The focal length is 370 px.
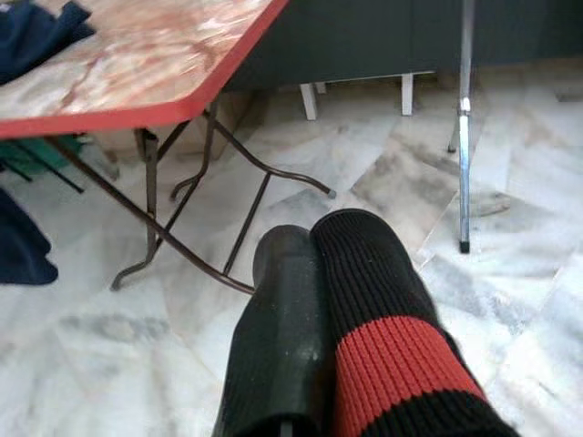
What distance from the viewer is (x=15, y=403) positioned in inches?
37.33

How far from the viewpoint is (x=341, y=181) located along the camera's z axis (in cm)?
129.0

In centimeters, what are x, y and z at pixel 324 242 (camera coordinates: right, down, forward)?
(0.7, 0.6, 8.3)

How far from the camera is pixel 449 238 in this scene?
1026 mm

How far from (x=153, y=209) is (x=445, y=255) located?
2.490 feet

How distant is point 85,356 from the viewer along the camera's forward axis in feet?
3.302

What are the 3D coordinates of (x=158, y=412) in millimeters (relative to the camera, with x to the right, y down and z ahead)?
(-316, 456, 855)

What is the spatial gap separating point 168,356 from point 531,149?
1.278m

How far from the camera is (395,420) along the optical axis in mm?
62

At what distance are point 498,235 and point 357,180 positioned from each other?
472 millimetres

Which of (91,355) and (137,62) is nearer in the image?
(137,62)

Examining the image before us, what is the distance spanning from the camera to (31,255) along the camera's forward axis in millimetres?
542

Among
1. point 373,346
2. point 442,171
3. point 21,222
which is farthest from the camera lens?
point 442,171

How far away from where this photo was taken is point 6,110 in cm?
37.3

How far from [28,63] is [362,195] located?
37.42 inches

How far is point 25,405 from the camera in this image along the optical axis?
0.938 m

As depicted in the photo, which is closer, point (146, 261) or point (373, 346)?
point (373, 346)

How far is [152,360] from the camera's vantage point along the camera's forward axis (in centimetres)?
95.6

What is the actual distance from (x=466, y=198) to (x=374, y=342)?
0.990 m

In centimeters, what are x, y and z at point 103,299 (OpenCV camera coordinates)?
(-59.6, 25.6, 114.5)

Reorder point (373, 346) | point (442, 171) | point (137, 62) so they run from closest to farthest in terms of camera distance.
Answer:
point (373, 346) < point (137, 62) < point (442, 171)

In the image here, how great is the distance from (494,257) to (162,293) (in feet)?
3.094
